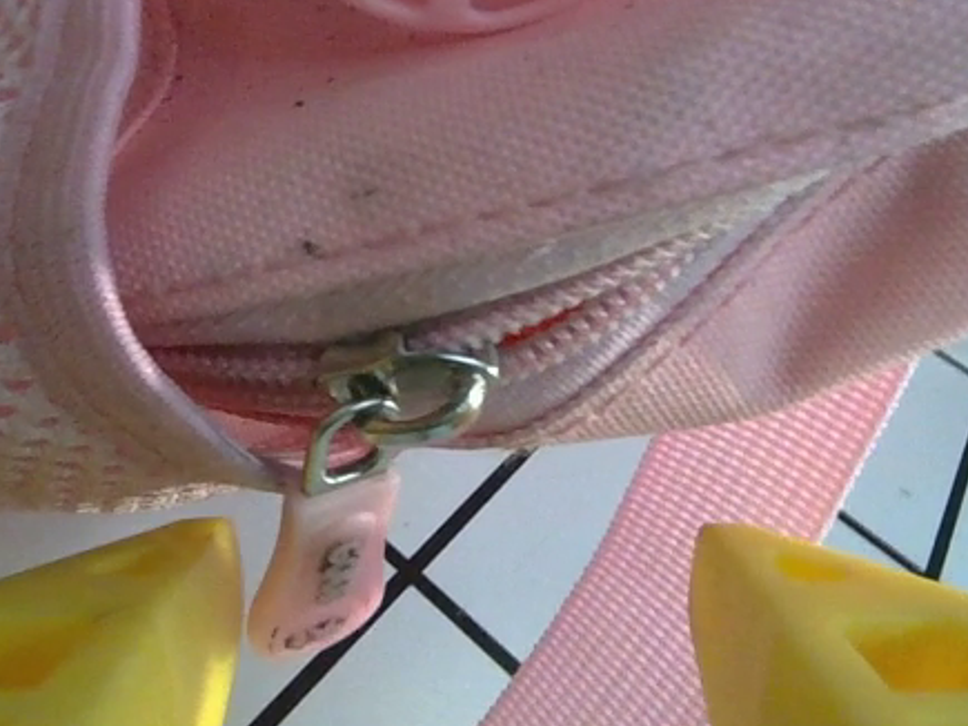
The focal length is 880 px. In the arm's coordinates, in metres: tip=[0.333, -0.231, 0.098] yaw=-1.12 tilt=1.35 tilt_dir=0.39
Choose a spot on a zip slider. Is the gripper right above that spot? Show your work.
Zip slider: at (401, 399)
Spot straight below the gripper: (463, 568)
Offset right in the picture ≈ -0.013 m
Offset up in the picture ≈ -0.002 m
Picture right, in the arm's axes = (cos(yaw), sin(yaw)) = (cos(-1.12), sin(-1.12)) = (0.436, -0.900)
Picture up, in the arm's axes = (-sin(yaw), cos(yaw)) = (0.900, 0.436)
Move = offset right * picture right + offset up * picture up = -0.013 * (0.436, -0.900) + (-0.002) * (0.900, 0.436) = (-0.007, 0.011) m
Target = tip + move = (0.333, -0.231) + (-0.007, 0.011) = (0.326, -0.220) m
Distance to move = sqrt((-0.007)^2 + 0.011^2) = 0.013 m
Lined up (within 0.02 m)? 0.013 < 0.02, so yes
